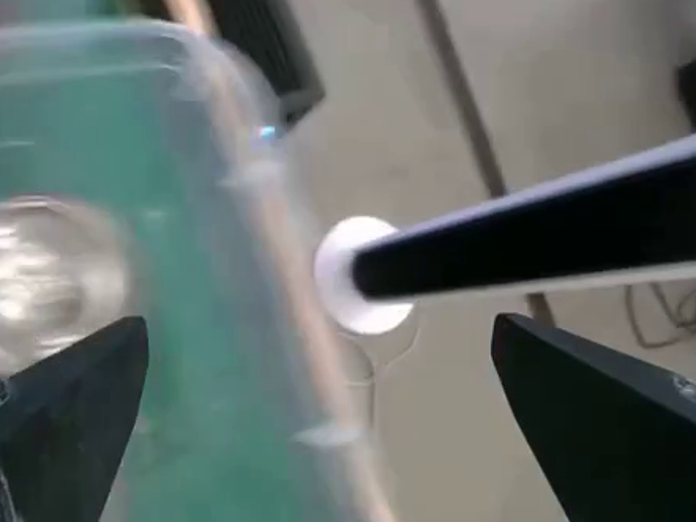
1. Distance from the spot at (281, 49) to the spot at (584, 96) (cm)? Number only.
138.5
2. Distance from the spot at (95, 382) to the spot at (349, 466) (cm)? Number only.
24.5
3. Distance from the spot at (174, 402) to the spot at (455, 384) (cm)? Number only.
121.1
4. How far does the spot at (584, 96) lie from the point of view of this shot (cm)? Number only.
173.6
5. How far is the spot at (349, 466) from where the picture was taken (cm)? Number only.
29.8
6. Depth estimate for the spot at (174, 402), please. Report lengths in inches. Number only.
10.8
